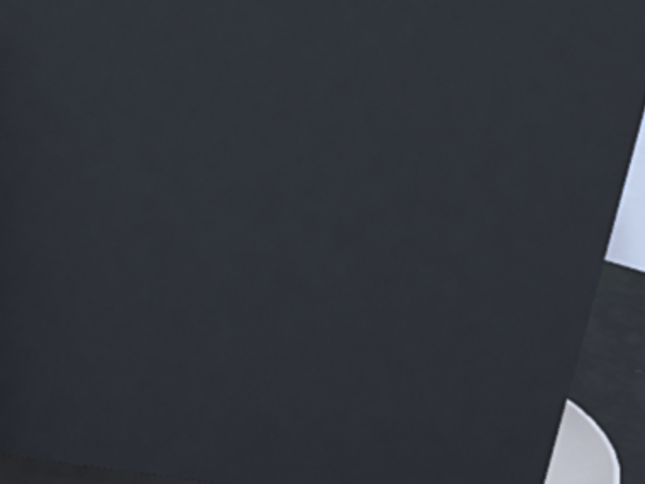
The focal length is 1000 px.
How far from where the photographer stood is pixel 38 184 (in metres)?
0.360

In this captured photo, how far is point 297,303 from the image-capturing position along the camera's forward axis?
37.9 centimetres

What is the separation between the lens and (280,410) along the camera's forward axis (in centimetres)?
40.0

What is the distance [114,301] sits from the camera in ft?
1.250

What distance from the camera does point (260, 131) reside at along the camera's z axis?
34.9 centimetres

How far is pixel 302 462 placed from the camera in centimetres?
41.1

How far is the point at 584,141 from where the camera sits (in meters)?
0.348

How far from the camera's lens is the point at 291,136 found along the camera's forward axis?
0.350 m

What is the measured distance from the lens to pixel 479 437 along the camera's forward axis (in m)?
0.402
